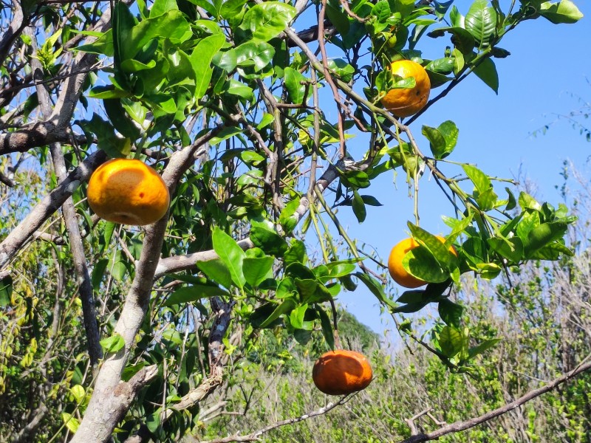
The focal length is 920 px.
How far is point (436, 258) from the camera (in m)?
0.76
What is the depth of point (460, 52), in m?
0.97
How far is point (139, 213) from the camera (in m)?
0.74
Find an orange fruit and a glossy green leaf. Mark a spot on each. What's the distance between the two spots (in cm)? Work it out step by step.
Orange fruit: at (128, 193), depth ≈ 72.7 cm
Glossy green leaf: at (193, 294), depth ≈ 78.1 cm
Offset in the image plane ≈ 9.6 cm
Depth offset = 78.1 - 72.7 = 5.4 cm
Distance = sqrt(offset in the image plane^2 + depth offset^2) = sqrt(9.6^2 + 5.4^2) = 11.0 cm
